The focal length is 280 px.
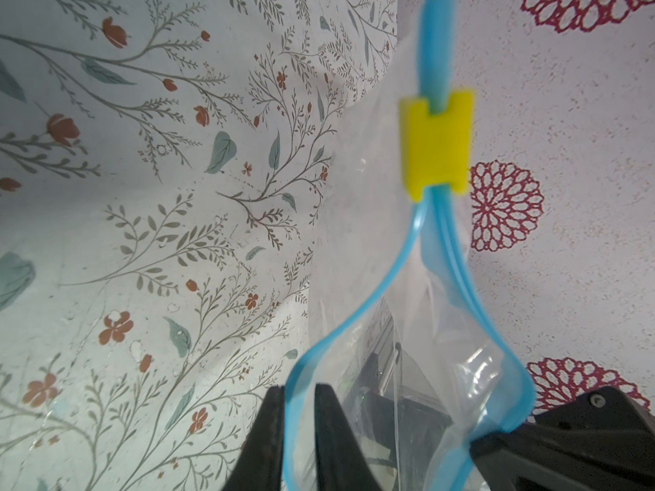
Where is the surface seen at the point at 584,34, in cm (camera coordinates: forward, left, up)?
(45.6, -38.6, 29.9)

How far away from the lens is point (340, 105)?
1.121 feet

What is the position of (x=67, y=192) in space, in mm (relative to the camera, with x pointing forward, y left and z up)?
(115, 120, 23)

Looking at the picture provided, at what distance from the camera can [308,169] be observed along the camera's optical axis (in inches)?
11.41

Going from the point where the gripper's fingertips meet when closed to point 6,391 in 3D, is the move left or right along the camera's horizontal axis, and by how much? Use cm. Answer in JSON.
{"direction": "left", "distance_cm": 12.5}

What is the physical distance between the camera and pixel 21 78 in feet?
0.323

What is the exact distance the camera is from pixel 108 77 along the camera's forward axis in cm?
12.5

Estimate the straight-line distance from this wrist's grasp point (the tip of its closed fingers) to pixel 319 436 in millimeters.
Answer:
25

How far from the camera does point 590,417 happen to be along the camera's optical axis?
0.517 feet

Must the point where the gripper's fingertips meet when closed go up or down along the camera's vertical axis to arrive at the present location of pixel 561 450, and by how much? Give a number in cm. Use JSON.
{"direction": "down", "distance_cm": 2.4}

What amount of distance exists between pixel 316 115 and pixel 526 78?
0.425 m

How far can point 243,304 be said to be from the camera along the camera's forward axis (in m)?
0.223

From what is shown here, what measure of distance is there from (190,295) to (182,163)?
81 millimetres

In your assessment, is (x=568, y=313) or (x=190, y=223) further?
(x=568, y=313)

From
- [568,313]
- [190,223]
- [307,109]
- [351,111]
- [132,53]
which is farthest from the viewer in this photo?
[568,313]

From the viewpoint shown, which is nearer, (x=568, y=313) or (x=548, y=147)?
(x=548, y=147)

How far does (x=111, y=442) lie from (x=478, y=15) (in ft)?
2.315

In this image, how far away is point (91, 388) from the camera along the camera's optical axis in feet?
0.428

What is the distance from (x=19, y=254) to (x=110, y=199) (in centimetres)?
4.2

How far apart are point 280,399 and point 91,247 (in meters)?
0.120

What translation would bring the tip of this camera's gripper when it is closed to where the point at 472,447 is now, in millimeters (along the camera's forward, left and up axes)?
(28, -70, -28)

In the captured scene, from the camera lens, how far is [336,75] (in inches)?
12.78

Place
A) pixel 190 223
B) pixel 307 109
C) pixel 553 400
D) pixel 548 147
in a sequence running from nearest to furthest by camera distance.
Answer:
1. pixel 190 223
2. pixel 307 109
3. pixel 548 147
4. pixel 553 400

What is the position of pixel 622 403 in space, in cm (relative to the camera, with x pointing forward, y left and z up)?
(15.1, -14.3, -7.2)

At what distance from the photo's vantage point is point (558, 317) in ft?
1.929

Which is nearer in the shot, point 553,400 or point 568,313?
point 568,313

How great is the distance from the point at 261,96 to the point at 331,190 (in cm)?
14.1
